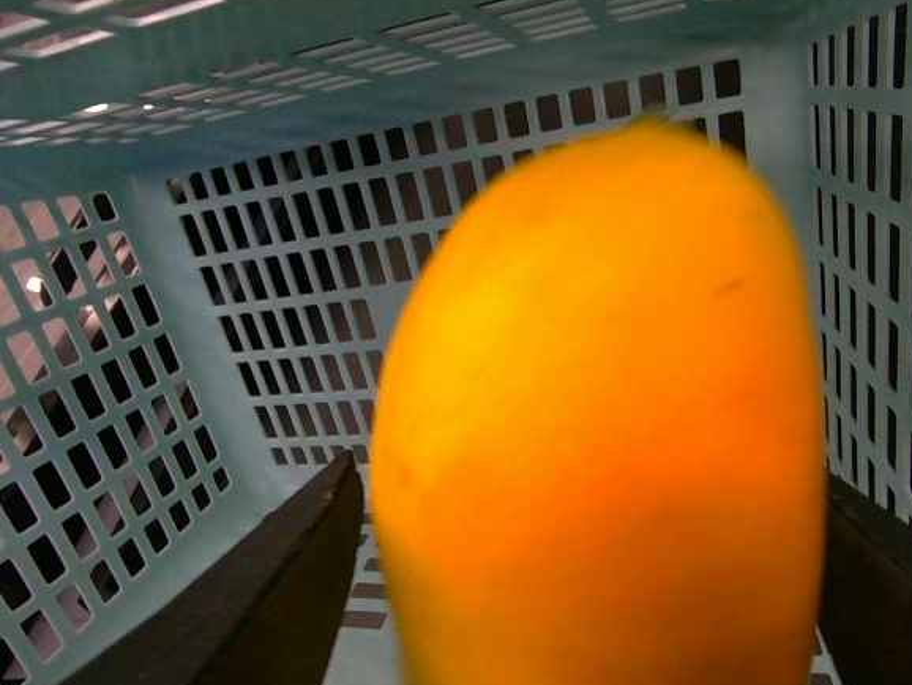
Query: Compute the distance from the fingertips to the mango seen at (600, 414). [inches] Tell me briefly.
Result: Roughly 1.3 inches.
